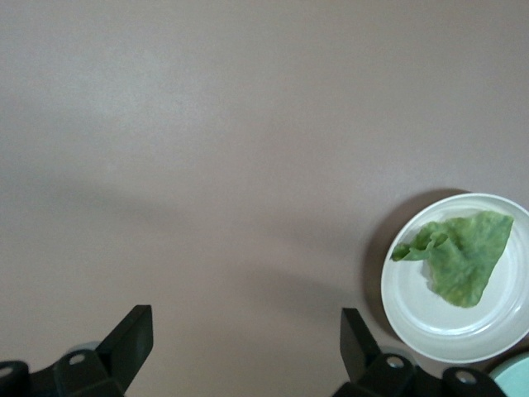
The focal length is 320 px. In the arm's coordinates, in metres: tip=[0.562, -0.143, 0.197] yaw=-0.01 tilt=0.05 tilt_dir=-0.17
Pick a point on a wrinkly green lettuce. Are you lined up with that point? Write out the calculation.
Wrinkly green lettuce: pixel (461, 248)
Spot straight below the gripper: (249, 239)
Error right in the picture ≈ 0.237 m
Error up in the picture ≈ -0.012 m
Picture right, in the arm's axes = (cos(yaw), sin(yaw)) = (cos(-0.01), sin(-0.01)) = (1.000, -0.010)
Picture up, in the arm's axes = (-sin(yaw), cos(yaw)) = (0.010, 1.000)
Move = error right × picture right + error up × picture up = 0.237 × (1.000, -0.010) + (-0.012) × (0.010, 1.000) = (0.237, -0.014) m
Target = tip + move = (0.562, -0.143) + (0.237, -0.014) = (0.799, -0.157) m
Length of the move = √(0.237² + (-0.014)²) = 0.237 m
Lined up (within 0.02 m)? 0.237 ≥ 0.02, so no
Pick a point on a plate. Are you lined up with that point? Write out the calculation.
Plate: pixel (447, 332)
Spot straight below the gripper: (249, 239)
Error right in the picture ≈ 0.234 m
Error up in the picture ≈ -0.117 m
Picture right, in the arm's axes = (cos(yaw), sin(yaw)) = (cos(-0.01), sin(-0.01)) = (1.000, -0.010)
Picture up, in the arm's axes = (-sin(yaw), cos(yaw)) = (0.010, 1.000)
Move = error right × picture right + error up × picture up = 0.234 × (1.000, -0.010) + (-0.117) × (0.010, 1.000) = (0.233, -0.119) m
Target = tip + move = (0.562, -0.143) + (0.233, -0.119) = (0.795, -0.262) m
Length of the move = √(0.233² + (-0.119)²) = 0.262 m
Lined up (within 0.02 m)? 0.262 ≥ 0.02, so no
